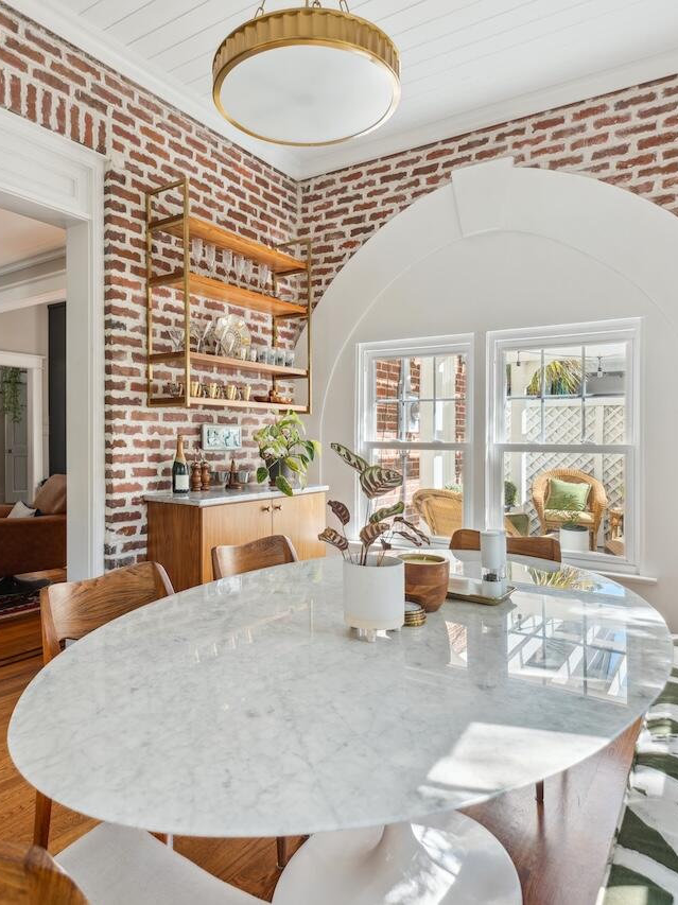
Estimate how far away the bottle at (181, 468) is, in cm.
302.0
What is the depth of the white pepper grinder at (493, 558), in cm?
181.5
